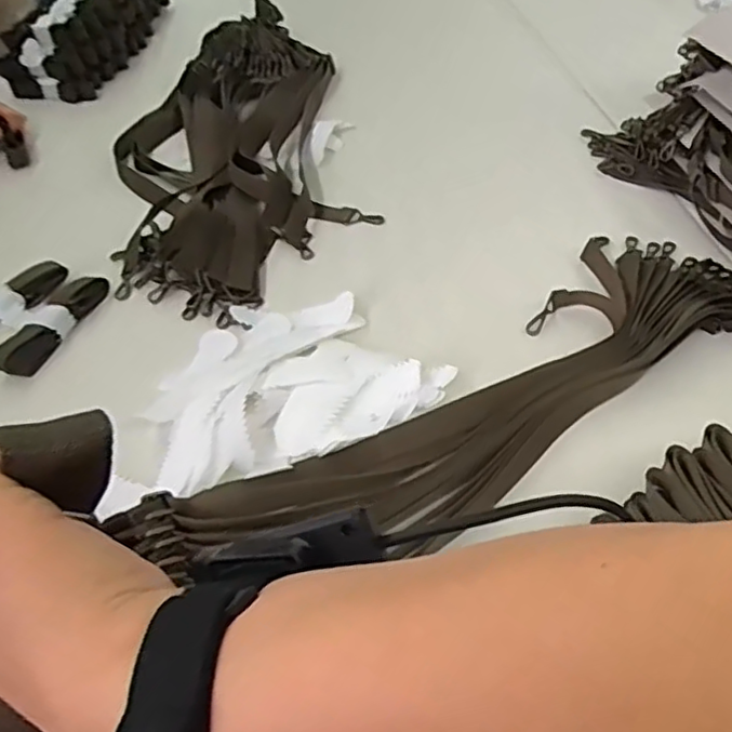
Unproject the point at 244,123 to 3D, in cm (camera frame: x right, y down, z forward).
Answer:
(-21.6, -45.4, 133.3)

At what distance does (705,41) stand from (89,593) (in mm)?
1166

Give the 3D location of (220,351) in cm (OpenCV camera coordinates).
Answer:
(-18.2, -2.1, 94.5)

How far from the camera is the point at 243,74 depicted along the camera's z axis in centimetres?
151.8

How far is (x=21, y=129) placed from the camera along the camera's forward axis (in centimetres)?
146.0

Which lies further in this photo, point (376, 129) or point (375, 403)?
point (376, 129)

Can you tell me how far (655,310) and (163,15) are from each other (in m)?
1.68

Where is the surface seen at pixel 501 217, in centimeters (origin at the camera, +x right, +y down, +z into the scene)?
(22.8, -24.8, 113.0)

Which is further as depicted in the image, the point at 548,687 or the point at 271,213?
the point at 271,213

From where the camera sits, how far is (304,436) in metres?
0.82

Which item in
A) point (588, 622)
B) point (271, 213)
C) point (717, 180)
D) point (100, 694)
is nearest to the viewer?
point (588, 622)

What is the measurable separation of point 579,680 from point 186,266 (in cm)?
98.3

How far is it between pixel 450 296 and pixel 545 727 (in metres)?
0.88

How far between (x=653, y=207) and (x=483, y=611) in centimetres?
104.6

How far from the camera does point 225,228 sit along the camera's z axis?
42.52 inches

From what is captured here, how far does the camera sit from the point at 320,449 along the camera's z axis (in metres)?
0.80

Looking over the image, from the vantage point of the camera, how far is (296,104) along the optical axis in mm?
1414

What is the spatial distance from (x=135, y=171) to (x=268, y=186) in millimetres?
296

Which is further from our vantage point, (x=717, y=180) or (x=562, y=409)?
(x=717, y=180)

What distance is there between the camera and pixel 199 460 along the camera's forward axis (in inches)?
32.12

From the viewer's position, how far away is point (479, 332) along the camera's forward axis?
938 millimetres

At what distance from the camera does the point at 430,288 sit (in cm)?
103.6

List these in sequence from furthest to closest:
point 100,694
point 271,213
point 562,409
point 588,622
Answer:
point 271,213 → point 562,409 → point 100,694 → point 588,622
